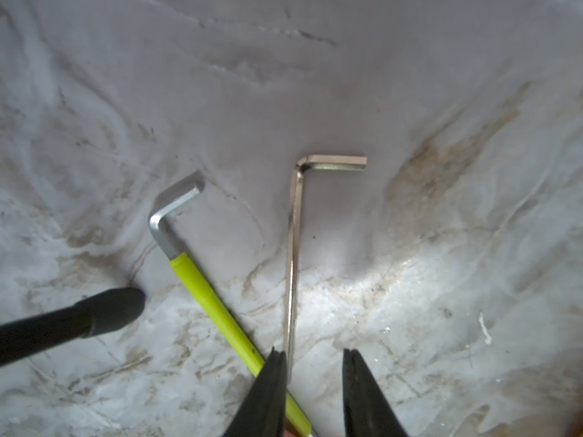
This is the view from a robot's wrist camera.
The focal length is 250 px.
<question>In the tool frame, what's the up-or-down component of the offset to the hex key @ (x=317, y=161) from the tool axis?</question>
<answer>up by 0.064 m</answer>
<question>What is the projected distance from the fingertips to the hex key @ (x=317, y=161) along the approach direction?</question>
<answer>0.034 m</answer>
